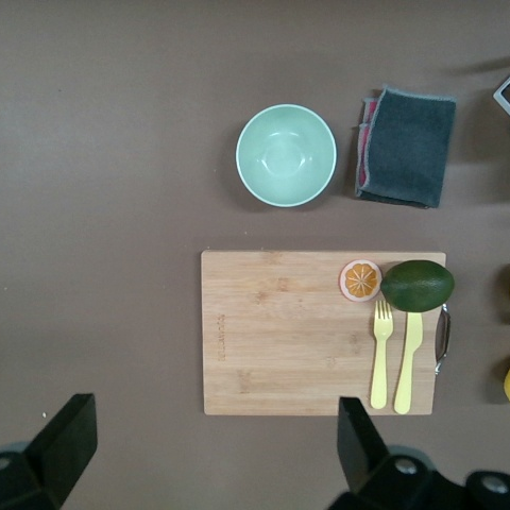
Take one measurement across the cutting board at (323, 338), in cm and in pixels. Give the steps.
Actual size ~ 23.9 cm
Opposite edges: (323, 252), (323, 414)
Size in pixels = 414 - 252 = 162 px
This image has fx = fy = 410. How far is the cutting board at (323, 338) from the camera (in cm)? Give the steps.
Depth = focal length * actual size / size in pixels = 410 * 23.9 / 162 = 60.5 cm
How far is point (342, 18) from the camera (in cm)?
52.0
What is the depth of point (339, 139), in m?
0.54
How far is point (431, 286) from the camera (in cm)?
49.5
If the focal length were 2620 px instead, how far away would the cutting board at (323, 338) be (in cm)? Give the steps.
Depth = focal length * actual size / size in pixels = 2620 * 23.9 / 162 = 386.5 cm
